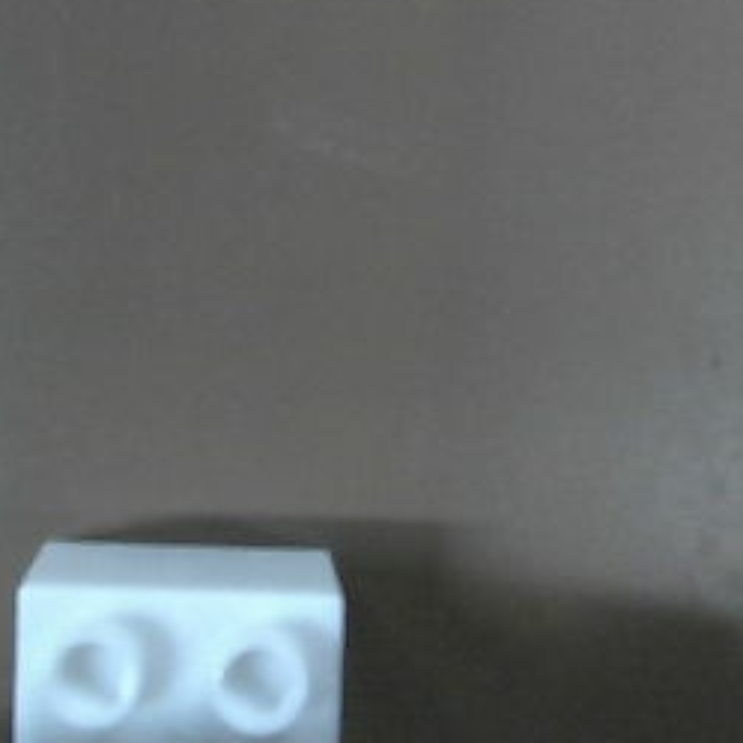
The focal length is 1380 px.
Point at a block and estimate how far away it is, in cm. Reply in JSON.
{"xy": [180, 669], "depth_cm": 14.1}
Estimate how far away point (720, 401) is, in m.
0.157
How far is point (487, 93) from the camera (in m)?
0.155
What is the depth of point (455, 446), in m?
0.158
